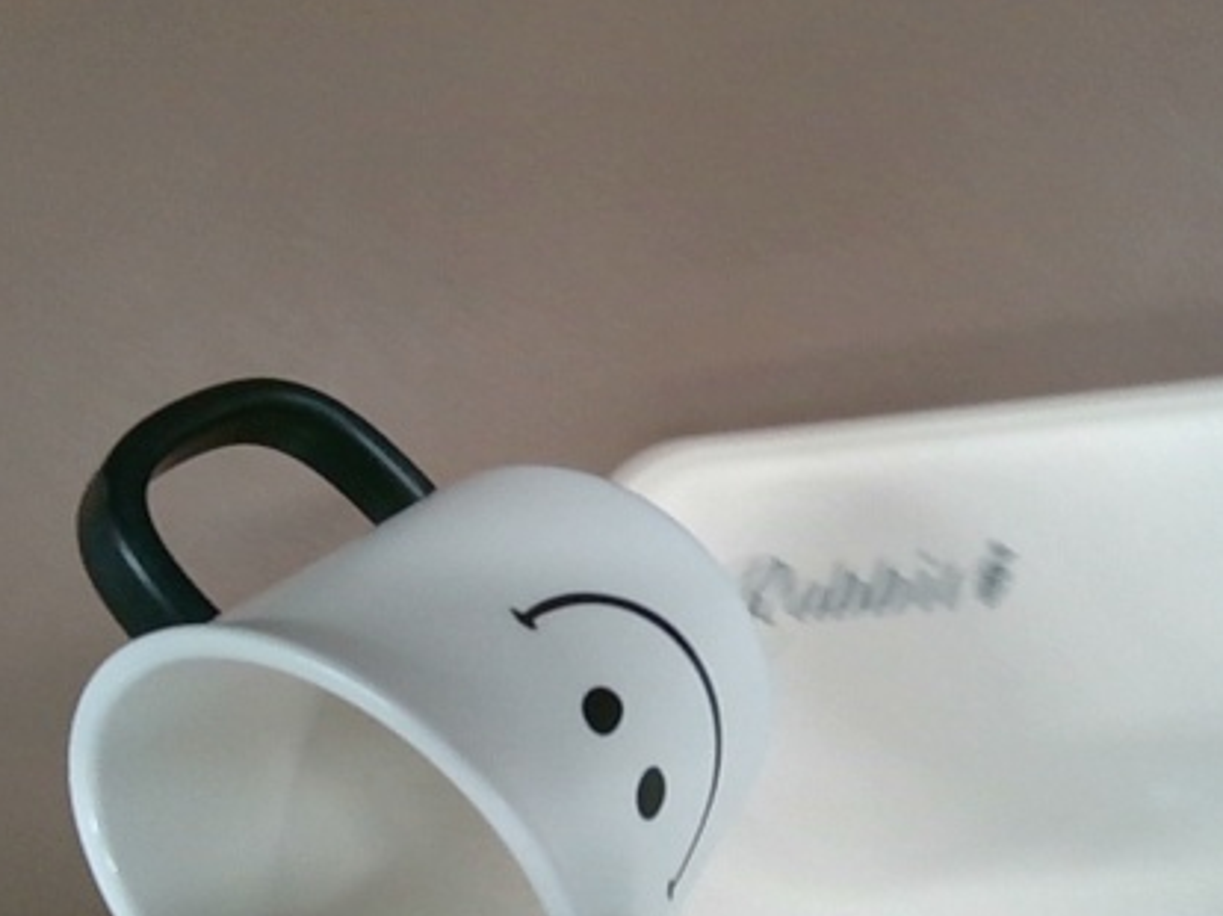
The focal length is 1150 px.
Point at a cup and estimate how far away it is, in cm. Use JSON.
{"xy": [480, 728], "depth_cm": 14.2}
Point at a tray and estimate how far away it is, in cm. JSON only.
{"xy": [1162, 840], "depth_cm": 31.2}
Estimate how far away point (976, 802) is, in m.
0.32
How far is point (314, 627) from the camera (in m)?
0.15
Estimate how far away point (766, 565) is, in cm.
32.2
